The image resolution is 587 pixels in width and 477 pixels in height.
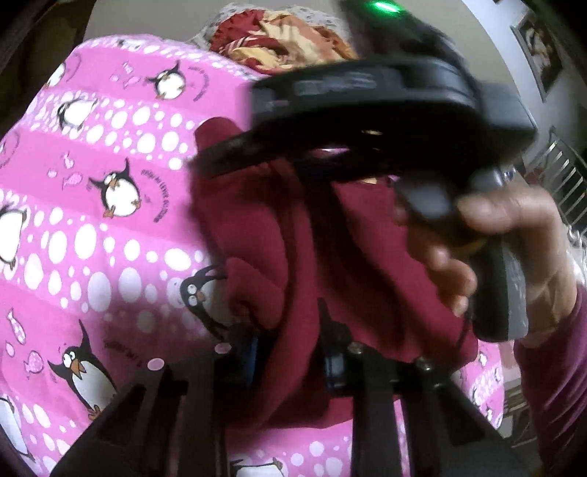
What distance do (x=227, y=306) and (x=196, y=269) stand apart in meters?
0.034

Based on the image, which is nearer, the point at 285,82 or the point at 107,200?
the point at 285,82

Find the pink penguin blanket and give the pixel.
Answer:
[91,220]

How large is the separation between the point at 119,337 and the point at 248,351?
0.290ft

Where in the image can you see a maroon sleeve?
(549, 385)

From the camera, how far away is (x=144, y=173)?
157 mm

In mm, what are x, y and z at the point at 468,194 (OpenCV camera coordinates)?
(81, -23, 76)

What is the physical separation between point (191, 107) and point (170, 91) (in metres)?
0.035

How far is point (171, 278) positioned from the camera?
13.6 cm

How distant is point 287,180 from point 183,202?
94mm

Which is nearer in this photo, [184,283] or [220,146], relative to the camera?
[220,146]

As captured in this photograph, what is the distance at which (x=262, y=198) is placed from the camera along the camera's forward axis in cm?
12.9

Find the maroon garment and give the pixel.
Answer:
[294,257]

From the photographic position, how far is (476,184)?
0.243 ft

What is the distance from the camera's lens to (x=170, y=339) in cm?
11.6

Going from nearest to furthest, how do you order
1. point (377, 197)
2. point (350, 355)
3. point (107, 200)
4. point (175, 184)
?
point (350, 355), point (107, 200), point (175, 184), point (377, 197)

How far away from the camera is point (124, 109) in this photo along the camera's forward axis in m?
0.149

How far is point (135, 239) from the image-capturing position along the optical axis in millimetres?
132

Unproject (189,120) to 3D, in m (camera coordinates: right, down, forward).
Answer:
(-0.099, -0.124, 0.183)

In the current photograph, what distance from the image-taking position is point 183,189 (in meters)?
0.173
